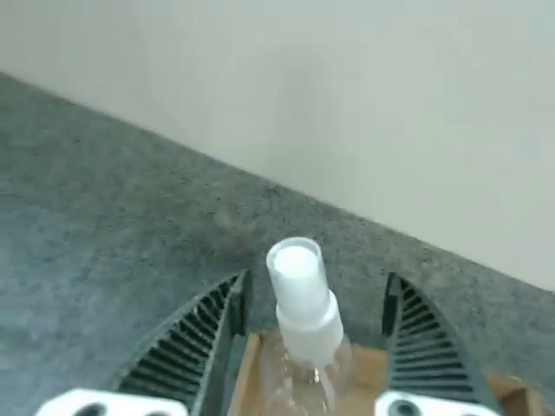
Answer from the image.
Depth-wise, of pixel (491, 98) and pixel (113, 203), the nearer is pixel (491, 98).
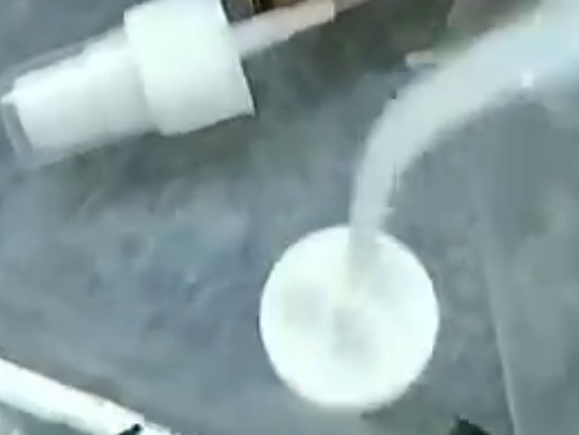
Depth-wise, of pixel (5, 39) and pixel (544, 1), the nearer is pixel (544, 1).
